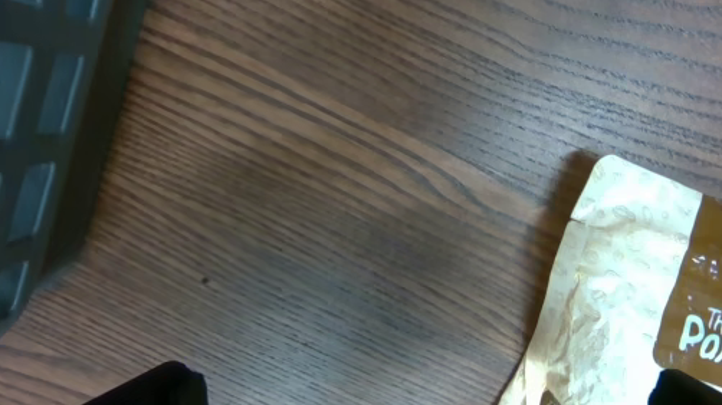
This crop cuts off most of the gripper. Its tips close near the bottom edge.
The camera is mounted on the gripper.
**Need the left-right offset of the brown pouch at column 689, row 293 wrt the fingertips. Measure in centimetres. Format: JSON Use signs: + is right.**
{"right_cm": 10.1}

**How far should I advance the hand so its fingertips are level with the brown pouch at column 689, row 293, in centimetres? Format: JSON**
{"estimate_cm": 7.4}

